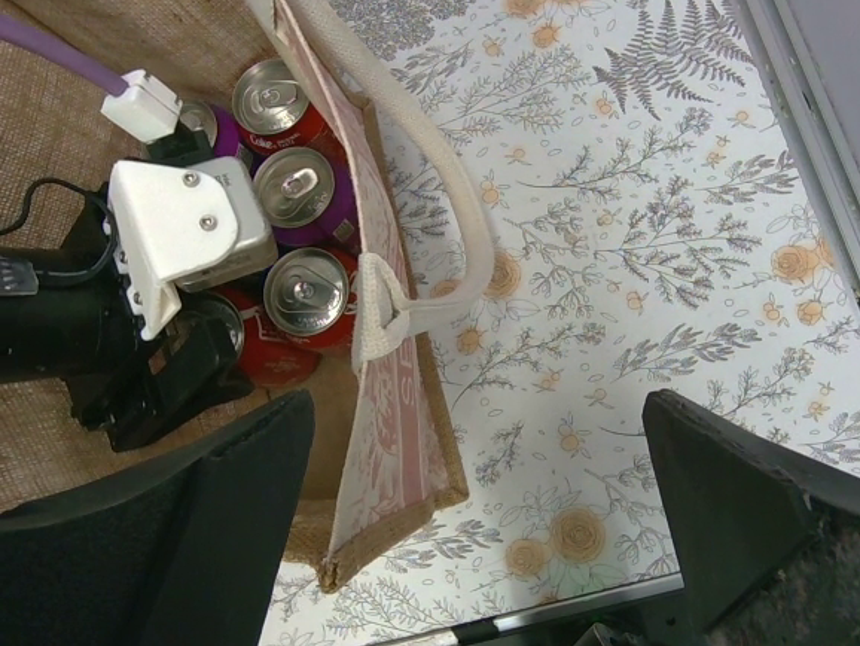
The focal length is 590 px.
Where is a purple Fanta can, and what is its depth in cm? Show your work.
Position in the image: (305, 191)
Opposite edges: (306, 149), (306, 244)
Apparent span = 244 - 149 = 95 px
True span ≈ 6.0 cm
Depth = focal length * true span / apparent span = 590 * 6.0 / 95 = 37.3 cm
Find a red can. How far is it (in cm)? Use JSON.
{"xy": [273, 362], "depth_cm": 37.5}
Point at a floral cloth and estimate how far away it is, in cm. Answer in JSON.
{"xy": [600, 101], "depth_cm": 47.0}
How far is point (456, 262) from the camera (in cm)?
45.8
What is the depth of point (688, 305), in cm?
43.4
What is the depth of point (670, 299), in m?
0.44
